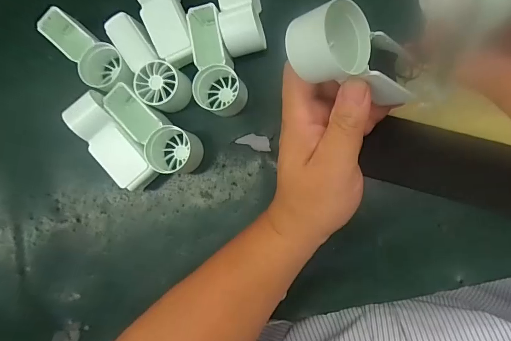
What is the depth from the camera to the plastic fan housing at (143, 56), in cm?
32.4
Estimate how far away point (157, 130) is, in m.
0.303
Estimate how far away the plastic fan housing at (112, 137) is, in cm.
32.0
